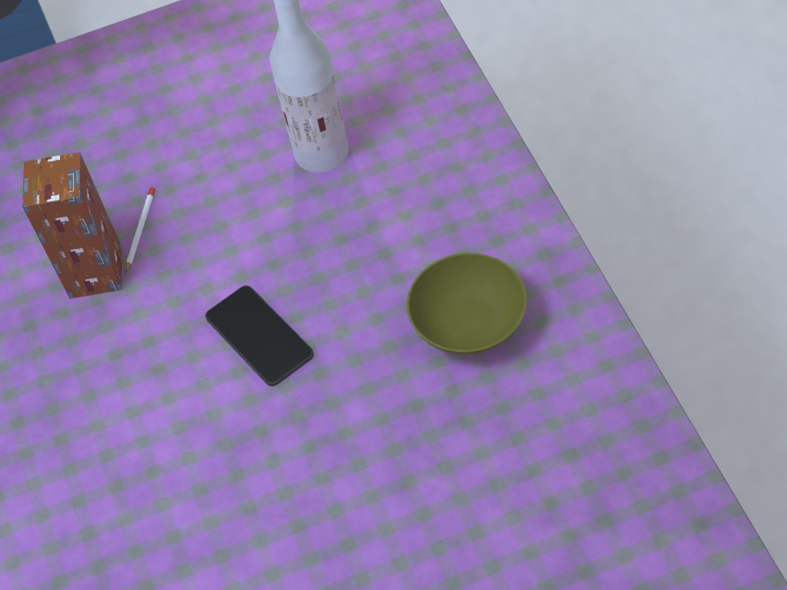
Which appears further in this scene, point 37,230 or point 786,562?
point 786,562

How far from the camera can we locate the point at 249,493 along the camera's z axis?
1711mm

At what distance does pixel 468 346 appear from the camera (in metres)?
1.788

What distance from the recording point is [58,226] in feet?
5.854

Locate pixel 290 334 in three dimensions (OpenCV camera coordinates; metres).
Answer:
(-0.129, 0.049, 1.824)

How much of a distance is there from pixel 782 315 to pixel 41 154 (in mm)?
1466

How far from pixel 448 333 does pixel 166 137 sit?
0.531 meters

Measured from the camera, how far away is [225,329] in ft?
6.036

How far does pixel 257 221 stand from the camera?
1945 millimetres

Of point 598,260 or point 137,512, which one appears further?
point 598,260

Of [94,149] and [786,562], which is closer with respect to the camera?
[94,149]

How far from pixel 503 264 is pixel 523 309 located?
0.073 metres

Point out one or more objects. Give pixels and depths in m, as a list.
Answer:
- phone (259, 336): 1.828 m
- box (72, 224): 1.785 m

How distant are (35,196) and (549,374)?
653mm

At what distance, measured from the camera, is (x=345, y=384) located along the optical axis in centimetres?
178.2

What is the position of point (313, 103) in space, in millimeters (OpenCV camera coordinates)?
(-103, -246, 1871)

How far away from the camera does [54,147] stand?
2.063 metres

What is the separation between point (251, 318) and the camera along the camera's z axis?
1845 millimetres
